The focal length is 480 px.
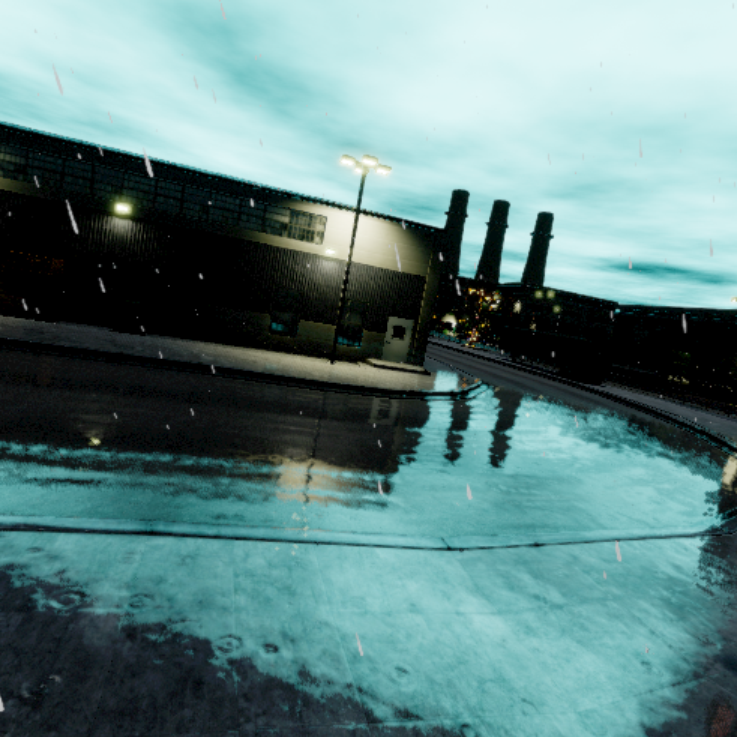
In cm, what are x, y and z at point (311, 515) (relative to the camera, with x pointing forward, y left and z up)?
(725, 83, -217)

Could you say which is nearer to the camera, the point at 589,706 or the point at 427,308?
the point at 589,706

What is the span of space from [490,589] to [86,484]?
564 centimetres

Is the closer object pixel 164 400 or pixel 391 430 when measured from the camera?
pixel 164 400

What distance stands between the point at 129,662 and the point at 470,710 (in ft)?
8.54

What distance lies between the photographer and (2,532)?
16.6ft

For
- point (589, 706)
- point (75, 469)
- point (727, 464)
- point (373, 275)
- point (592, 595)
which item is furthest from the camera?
point (373, 275)

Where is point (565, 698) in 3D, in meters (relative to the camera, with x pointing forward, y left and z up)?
(4.09, -1.67, -2.78)

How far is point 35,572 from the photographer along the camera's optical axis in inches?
178

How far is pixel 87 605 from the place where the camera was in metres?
4.20

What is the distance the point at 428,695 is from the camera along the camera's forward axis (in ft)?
12.7

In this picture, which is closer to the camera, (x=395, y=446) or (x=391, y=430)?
(x=395, y=446)

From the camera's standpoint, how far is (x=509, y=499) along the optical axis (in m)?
9.53

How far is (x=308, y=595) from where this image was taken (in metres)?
4.87

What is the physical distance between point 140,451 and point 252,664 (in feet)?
18.6

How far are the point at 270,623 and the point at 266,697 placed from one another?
0.80m

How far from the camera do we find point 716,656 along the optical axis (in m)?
5.04

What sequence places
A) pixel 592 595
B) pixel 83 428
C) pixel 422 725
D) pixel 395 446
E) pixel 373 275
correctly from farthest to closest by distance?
pixel 373 275
pixel 395 446
pixel 83 428
pixel 592 595
pixel 422 725

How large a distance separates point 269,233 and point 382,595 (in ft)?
72.3

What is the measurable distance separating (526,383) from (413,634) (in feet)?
100

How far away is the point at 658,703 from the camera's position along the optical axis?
4219 mm

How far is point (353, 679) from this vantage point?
3.90 metres

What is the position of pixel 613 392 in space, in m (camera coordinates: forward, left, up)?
(35.35, -18.32, -1.73)
